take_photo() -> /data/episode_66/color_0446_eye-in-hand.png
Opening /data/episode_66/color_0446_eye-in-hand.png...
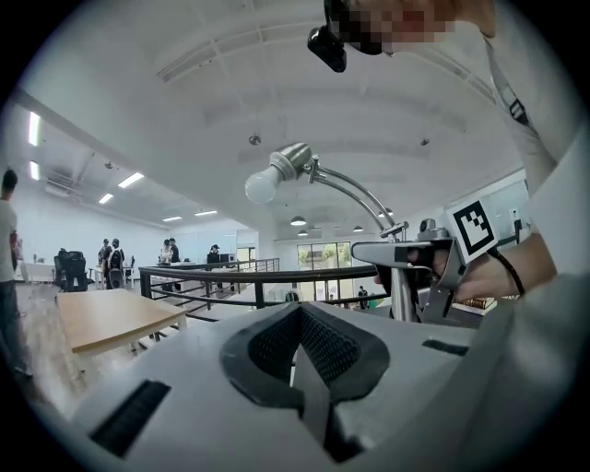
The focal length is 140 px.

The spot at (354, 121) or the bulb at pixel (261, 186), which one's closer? bulb at pixel (261, 186)
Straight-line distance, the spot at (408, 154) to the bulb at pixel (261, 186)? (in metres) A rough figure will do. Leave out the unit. 4.9
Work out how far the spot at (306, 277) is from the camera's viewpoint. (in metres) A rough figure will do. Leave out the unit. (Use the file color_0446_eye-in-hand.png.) 1.0
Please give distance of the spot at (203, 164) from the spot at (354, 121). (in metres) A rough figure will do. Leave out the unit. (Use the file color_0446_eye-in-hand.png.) 3.2
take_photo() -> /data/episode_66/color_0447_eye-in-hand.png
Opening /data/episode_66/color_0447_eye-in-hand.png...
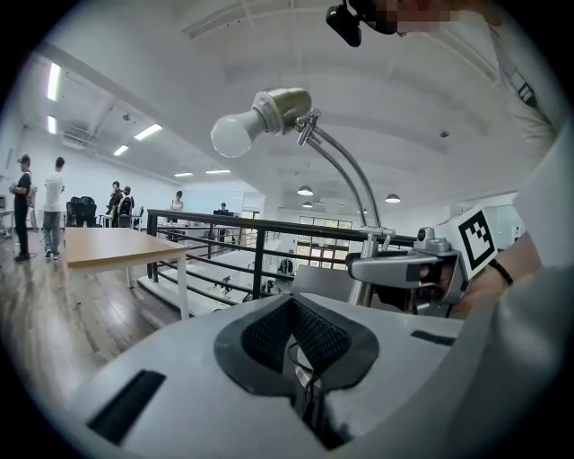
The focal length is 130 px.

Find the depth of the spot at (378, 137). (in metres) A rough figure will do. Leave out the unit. 2.9
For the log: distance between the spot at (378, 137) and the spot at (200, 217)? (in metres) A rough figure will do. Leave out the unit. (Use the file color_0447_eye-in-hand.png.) 4.5
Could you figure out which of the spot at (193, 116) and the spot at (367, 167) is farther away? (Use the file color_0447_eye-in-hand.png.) spot at (367, 167)
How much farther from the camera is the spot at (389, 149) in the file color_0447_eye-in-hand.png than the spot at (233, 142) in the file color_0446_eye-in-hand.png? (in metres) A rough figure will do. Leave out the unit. 0.5
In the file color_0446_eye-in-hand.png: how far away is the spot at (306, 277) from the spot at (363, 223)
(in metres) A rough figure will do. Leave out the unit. 6.8
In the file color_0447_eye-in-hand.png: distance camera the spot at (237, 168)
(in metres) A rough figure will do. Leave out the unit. 3.2
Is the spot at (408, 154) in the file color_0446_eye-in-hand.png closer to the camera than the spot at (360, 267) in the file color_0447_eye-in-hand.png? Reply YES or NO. NO.
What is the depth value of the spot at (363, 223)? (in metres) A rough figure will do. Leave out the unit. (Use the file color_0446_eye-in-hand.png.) 6.8
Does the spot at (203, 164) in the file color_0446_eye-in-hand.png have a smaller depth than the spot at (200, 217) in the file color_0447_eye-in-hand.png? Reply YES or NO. NO.
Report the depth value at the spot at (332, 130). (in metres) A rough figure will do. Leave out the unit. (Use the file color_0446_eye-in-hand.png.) 2.6
